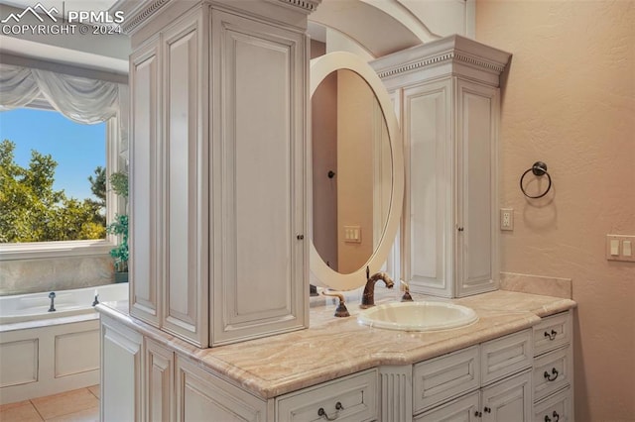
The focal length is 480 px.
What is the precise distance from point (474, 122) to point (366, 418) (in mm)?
1682

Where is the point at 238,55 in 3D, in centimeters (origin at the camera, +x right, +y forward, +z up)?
(-27, 161, 53)

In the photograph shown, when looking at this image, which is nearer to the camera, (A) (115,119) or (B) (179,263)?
(B) (179,263)

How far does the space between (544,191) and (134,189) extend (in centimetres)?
201

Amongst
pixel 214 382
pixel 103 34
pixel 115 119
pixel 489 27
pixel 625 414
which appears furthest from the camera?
pixel 115 119

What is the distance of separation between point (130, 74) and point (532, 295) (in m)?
2.22

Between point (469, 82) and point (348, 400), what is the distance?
180 cm

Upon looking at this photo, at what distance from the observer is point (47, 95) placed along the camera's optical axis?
4141 mm

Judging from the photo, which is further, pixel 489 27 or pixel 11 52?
pixel 11 52

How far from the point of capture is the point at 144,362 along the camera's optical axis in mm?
1821

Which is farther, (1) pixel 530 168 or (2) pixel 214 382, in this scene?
(1) pixel 530 168

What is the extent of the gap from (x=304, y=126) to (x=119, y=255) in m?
3.20

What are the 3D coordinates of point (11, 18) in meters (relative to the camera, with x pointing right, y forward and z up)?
(-2.14, 3.33, 1.35)

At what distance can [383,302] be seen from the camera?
2.30 m

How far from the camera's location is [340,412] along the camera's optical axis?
1.40m

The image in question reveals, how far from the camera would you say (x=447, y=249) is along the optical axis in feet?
8.00

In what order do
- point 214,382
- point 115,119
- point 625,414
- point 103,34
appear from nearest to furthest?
point 214,382, point 625,414, point 103,34, point 115,119

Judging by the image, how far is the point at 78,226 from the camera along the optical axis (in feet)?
14.8

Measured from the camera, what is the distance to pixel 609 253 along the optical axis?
2.27 m

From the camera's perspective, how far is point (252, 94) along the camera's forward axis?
5.38 feet

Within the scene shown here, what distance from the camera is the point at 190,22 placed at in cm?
161

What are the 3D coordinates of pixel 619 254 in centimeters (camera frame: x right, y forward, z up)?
(142, 224, -20)

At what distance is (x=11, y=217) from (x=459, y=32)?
393 cm
